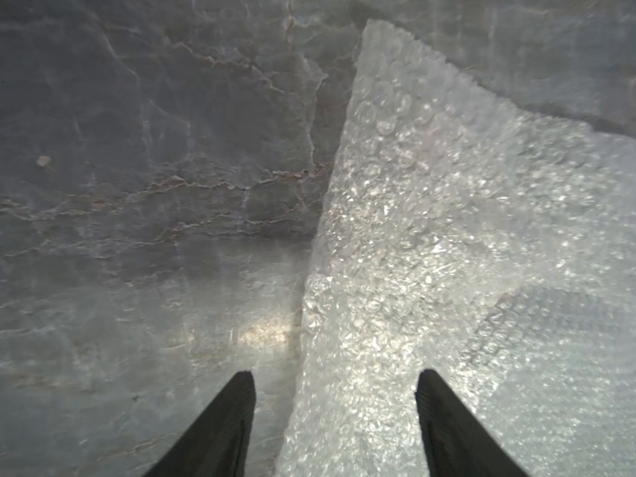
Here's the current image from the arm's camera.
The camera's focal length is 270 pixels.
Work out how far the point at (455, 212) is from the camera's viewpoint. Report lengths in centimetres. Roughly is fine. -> Around 15 centimetres.
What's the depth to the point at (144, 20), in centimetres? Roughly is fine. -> Around 11 centimetres.
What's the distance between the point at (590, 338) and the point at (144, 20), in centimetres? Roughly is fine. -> Around 34 centimetres.
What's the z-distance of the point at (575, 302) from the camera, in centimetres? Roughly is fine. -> Around 19 centimetres.
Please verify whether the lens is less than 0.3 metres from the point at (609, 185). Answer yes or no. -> Yes.
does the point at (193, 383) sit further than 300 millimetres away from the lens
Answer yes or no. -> No.
